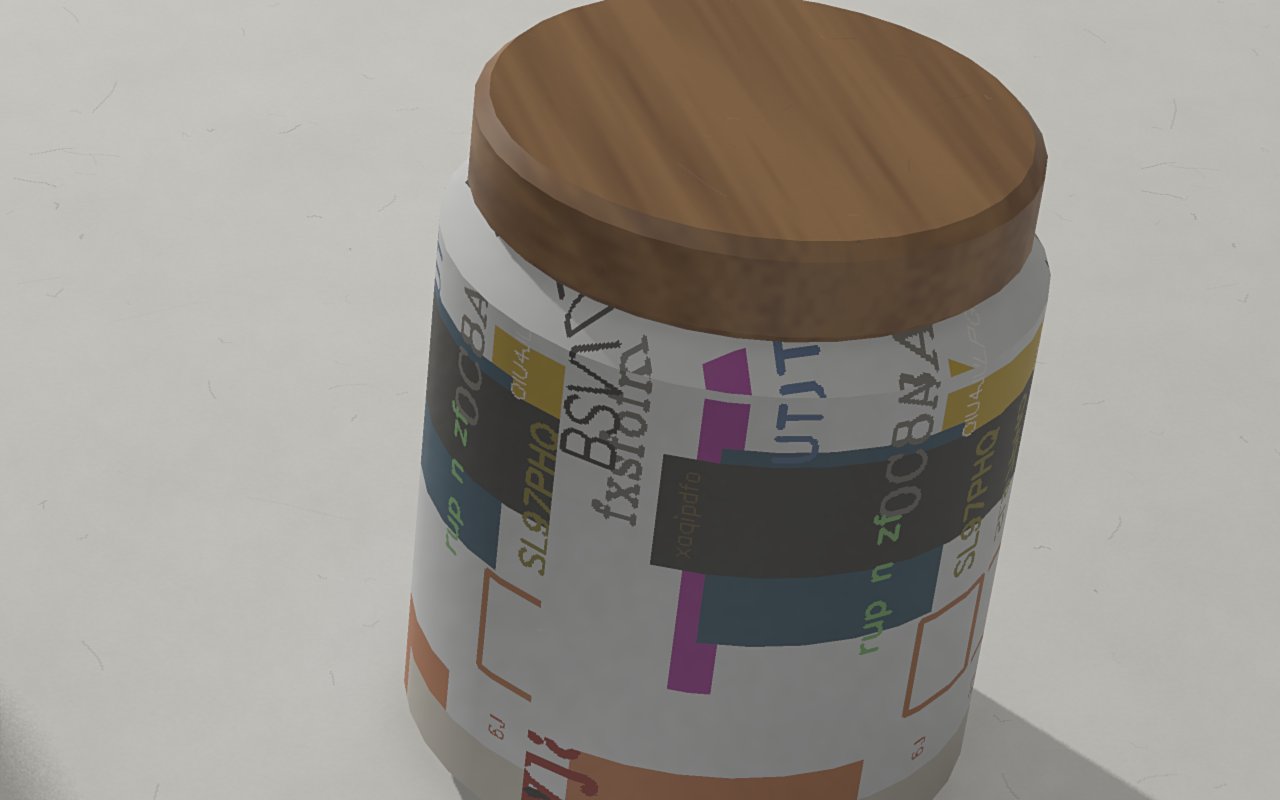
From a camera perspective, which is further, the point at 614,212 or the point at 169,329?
the point at 169,329

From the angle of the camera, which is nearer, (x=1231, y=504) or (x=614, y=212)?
(x=614, y=212)

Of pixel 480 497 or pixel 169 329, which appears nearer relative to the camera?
pixel 480 497

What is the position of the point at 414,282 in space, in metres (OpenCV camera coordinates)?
(-0.042, -0.022, 0.593)

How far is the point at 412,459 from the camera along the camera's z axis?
541 millimetres

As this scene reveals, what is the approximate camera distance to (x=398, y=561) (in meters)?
0.515

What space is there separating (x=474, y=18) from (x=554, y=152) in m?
0.285

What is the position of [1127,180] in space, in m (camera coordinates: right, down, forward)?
(0.101, -0.045, 0.658)

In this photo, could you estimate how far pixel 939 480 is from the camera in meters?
0.425

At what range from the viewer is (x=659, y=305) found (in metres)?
0.406

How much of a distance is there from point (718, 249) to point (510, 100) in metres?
0.043

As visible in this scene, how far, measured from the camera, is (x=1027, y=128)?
43.5 centimetres

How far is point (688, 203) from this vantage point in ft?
1.333

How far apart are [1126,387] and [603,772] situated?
0.595ft

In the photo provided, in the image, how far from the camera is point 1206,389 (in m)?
0.588

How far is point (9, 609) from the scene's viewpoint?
49.3cm

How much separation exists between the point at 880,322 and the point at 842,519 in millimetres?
28
